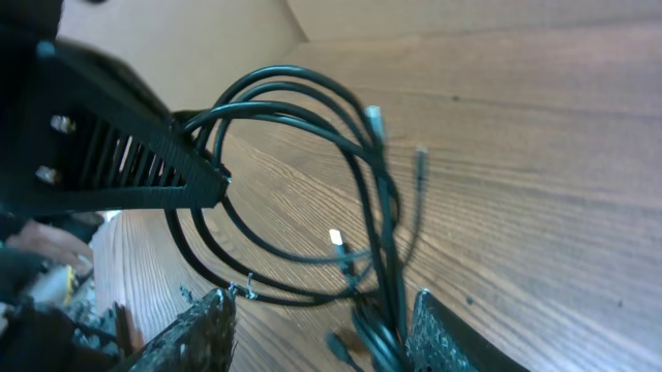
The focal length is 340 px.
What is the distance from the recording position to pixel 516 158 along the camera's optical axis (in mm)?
367

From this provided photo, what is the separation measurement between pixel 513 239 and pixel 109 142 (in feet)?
1.056

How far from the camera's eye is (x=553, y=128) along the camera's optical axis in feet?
1.203

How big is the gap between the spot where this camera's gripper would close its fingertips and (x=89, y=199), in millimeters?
105

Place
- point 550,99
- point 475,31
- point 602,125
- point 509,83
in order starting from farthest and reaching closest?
point 475,31 → point 509,83 → point 550,99 → point 602,125

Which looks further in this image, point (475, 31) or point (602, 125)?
point (475, 31)

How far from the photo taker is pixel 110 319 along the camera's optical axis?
0.521 meters

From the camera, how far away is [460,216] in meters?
0.355

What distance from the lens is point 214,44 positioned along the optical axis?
92.4 centimetres

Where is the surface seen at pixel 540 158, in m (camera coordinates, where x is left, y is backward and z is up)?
(-0.224, -0.351, 0.027)

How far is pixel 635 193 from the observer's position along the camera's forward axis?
11.14 inches

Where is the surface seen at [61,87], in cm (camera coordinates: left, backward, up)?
(9.4, -11.7, 3.4)

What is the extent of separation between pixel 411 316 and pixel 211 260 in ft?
1.097

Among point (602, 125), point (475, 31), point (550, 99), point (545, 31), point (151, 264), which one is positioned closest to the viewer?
point (602, 125)

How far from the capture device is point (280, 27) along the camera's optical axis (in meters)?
1.004

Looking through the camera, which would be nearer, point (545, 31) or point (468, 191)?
point (468, 191)

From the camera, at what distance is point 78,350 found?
0.401 metres

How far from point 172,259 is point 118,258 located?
0.655 ft

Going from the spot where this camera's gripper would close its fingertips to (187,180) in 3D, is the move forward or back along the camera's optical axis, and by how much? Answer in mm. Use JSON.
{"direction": "forward", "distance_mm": 44}

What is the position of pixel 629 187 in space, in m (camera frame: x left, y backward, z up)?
(-0.262, -0.289, -0.003)

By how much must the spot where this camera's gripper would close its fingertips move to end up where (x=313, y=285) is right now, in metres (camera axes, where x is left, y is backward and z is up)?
(0.016, -0.300, -0.085)

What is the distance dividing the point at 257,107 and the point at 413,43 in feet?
1.995

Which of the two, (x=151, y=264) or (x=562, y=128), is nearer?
(x=562, y=128)

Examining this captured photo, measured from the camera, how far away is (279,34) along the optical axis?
101.2 cm

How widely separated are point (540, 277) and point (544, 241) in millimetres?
35

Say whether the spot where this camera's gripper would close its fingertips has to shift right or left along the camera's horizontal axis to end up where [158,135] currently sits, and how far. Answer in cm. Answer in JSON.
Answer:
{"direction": "left", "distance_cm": 6.6}

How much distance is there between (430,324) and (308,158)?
0.510m
